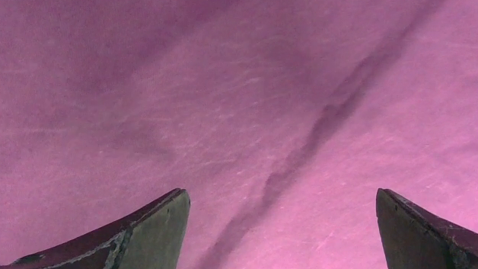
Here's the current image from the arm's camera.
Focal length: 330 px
Distance of the purple cloth near (278,88) from the gripper fingertips? Roughly is fine. -> Approximately 45 millimetres.
